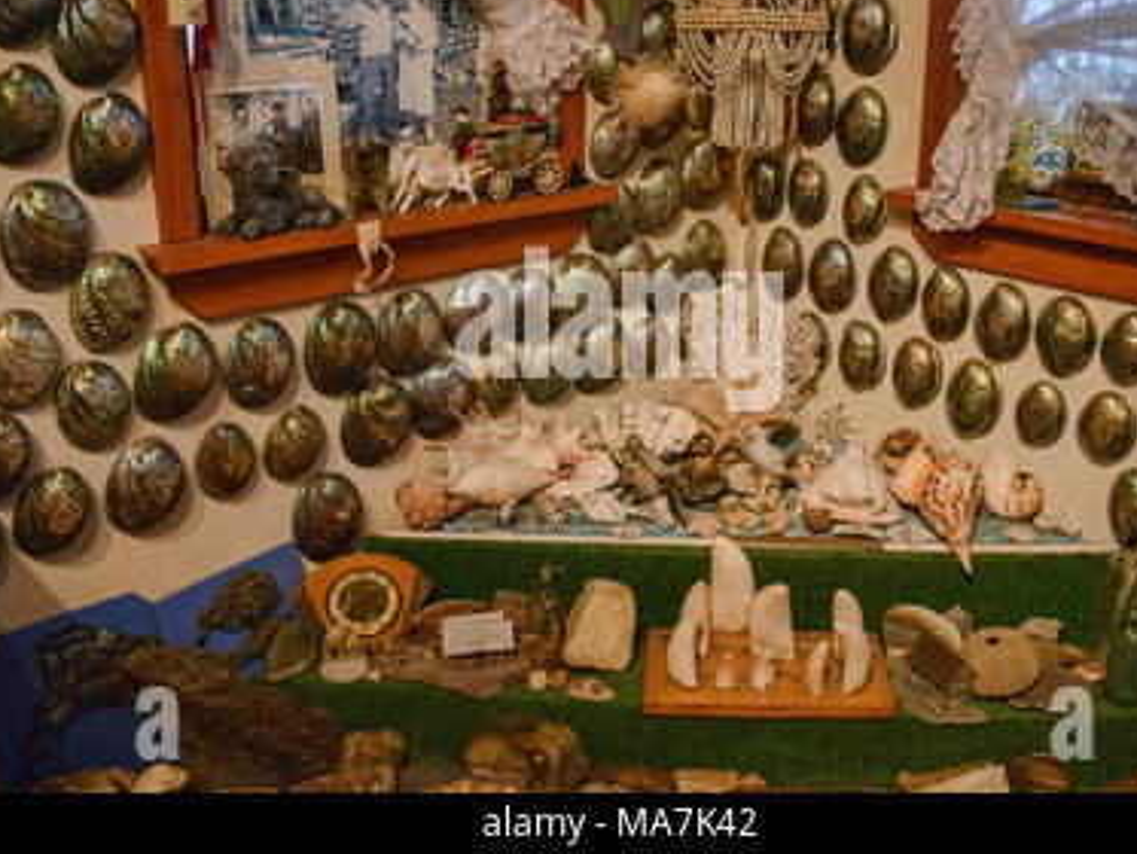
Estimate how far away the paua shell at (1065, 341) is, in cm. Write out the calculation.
Opposite edges: (1065, 294), (1065, 377)
Physical span ≈ 19.6 cm
Span in the image = 377 - 294 = 83 px
Focal length ≈ 1170 px
Distance from the camera = focal length · physical span / span in the image = 1170 · 19.6 / 83 = 276.3 cm
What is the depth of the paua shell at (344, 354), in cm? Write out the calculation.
Opposite edges: (338, 299), (338, 397)
Physical span ≈ 23.0 cm
Span in the image = 397 - 299 = 98 px
Distance from the camera = focal length · physical span / span in the image = 1170 · 23.0 / 98 = 274.6 cm
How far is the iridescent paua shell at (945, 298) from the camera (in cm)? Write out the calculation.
Opposite edges: (945, 265), (945, 341)
Physical span ≈ 19.5 cm
Span in the image = 341 - 265 = 76 px
Distance from the camera = focal length · physical span / span in the image = 1170 · 19.5 / 76 = 300.2 cm
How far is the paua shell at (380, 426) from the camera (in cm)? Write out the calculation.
Opposite edges: (375, 376), (375, 467)
Physical span ≈ 22.1 cm
Span in the image = 467 - 376 = 91 px
Distance from the camera = focal length · physical span / span in the image = 1170 · 22.1 / 91 = 284.1 cm
